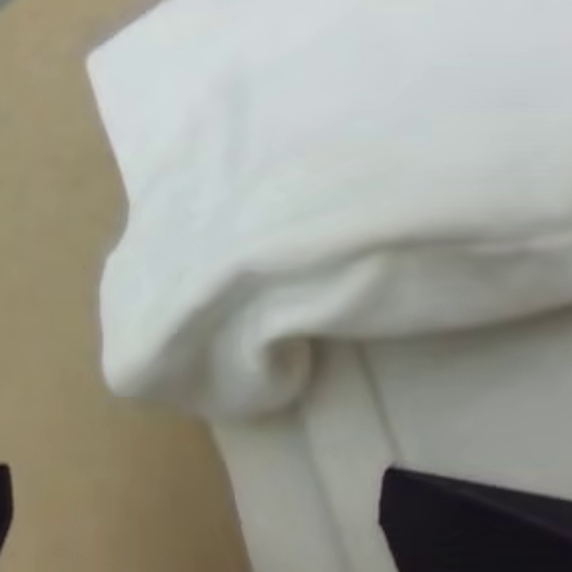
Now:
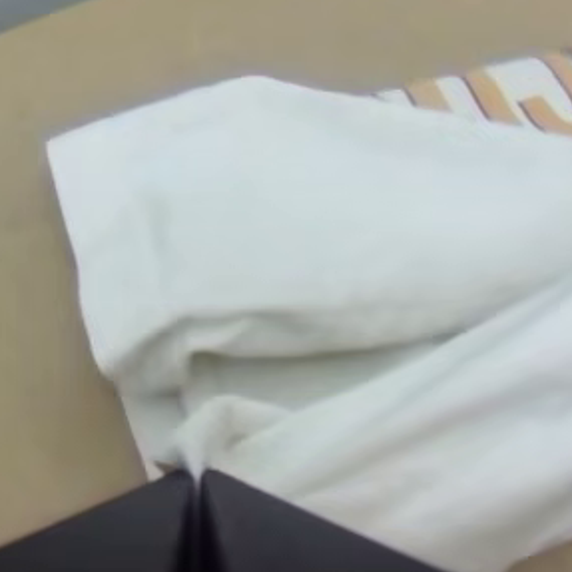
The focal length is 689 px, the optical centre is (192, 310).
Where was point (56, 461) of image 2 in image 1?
[129, 532]
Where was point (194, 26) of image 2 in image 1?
out of view
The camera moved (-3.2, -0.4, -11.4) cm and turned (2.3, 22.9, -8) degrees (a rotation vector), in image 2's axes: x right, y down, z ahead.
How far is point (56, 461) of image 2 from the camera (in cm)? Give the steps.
Match in image 1: (129, 532)
Lens distortion: too large to triangulate
Estimated depth ≈ 25.1 cm
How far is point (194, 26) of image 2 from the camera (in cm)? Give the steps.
Match in image 1: out of view, so can't triangulate
Estimated depth ≈ 35.9 cm
